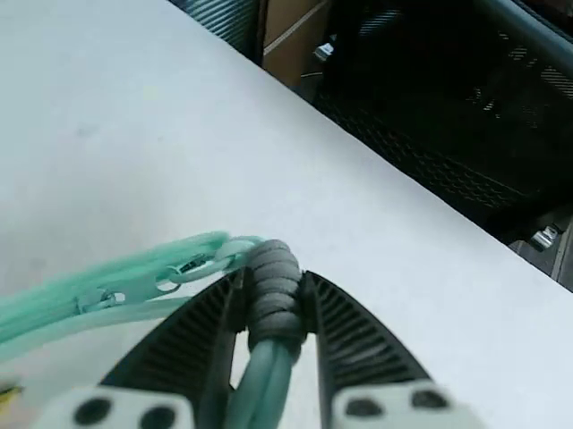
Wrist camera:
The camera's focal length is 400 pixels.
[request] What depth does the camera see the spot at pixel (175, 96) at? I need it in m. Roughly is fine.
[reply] The camera is 0.43 meters from the spot at pixel (175, 96).
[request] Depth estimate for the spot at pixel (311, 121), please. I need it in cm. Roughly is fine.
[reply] I'd estimate 47 centimeters.
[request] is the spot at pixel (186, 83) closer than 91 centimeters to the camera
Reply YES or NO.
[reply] YES
